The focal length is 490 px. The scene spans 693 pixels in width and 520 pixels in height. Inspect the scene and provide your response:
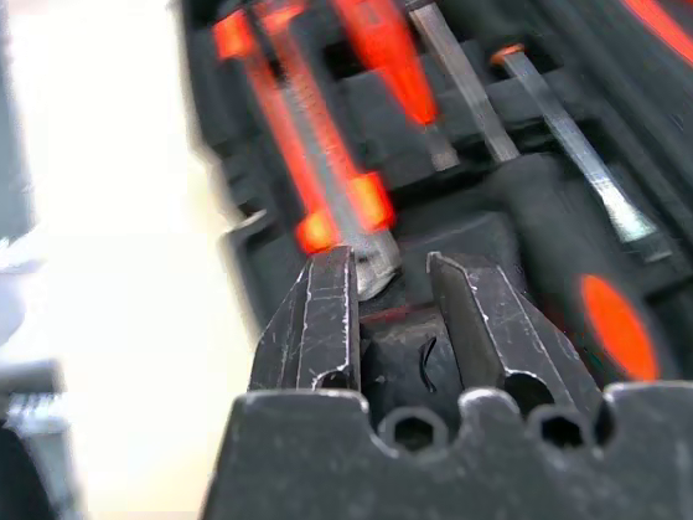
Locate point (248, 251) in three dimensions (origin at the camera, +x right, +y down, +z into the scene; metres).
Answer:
(-0.031, -0.003, 0.158)

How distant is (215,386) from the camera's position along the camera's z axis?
0.554 ft

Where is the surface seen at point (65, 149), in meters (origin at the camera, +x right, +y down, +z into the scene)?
(-0.123, -0.049, 0.219)

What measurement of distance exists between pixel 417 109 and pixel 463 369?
12.6 cm

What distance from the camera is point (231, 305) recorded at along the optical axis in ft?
0.59

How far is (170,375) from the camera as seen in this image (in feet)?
0.56

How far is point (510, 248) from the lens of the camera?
0.496 feet

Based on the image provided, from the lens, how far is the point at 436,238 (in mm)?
158

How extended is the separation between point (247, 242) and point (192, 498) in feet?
0.27

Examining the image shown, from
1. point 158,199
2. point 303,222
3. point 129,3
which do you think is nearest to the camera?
point 303,222

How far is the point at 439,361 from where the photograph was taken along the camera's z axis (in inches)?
3.38

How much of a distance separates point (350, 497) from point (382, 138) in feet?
0.50

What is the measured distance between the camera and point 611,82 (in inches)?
6.55

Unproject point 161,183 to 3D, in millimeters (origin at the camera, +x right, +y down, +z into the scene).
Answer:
(-76, -32, 206)

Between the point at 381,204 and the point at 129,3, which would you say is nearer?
the point at 381,204

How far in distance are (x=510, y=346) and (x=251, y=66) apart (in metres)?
0.17

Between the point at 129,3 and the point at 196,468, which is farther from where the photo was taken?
the point at 129,3

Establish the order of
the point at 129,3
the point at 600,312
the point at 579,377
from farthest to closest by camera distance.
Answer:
the point at 129,3, the point at 600,312, the point at 579,377

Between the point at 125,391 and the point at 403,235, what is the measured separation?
0.11 meters

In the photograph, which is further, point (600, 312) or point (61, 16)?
point (61, 16)

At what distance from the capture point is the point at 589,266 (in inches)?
5.71

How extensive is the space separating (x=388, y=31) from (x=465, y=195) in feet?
0.26

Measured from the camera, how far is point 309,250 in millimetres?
162
